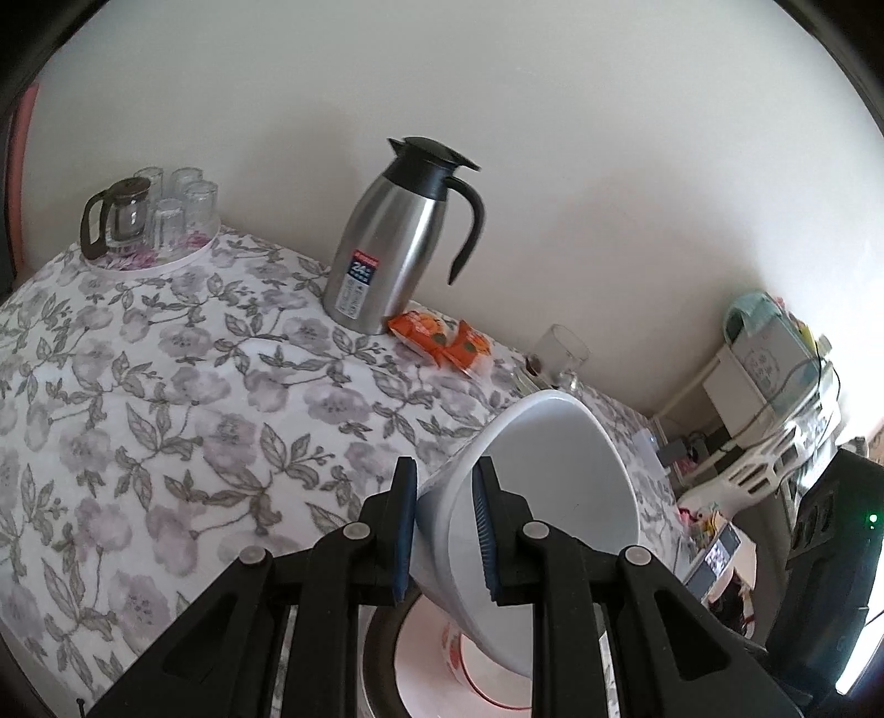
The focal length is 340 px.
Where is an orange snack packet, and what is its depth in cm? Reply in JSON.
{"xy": [419, 330], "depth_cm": 47.7}
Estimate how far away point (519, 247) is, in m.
0.544
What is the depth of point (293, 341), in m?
0.406
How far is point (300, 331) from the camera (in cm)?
42.2
